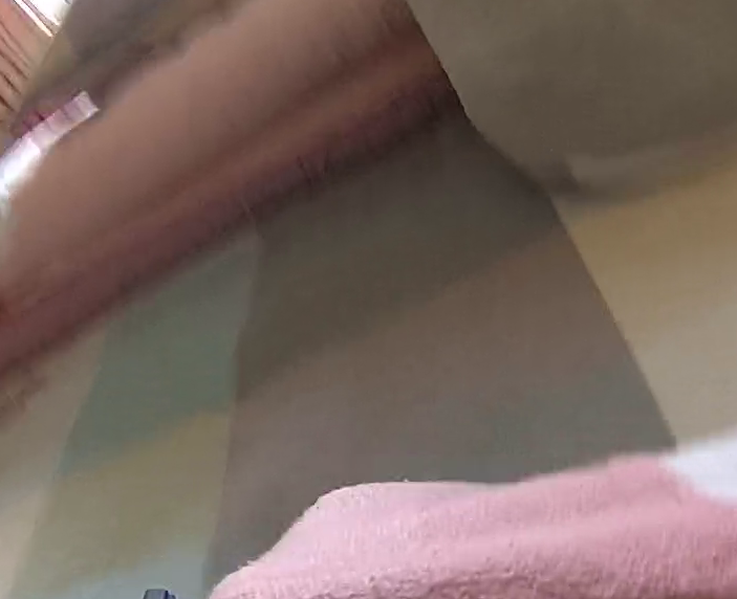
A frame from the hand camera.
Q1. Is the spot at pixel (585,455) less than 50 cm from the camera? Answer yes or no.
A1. yes

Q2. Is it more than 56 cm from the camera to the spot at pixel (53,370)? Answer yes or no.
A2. yes

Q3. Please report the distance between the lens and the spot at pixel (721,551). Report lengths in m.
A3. 0.106 m

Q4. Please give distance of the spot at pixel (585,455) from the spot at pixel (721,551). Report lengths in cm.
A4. 21.0 cm

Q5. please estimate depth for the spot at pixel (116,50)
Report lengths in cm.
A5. 73.0 cm

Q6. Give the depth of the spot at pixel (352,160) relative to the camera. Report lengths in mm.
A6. 705 mm

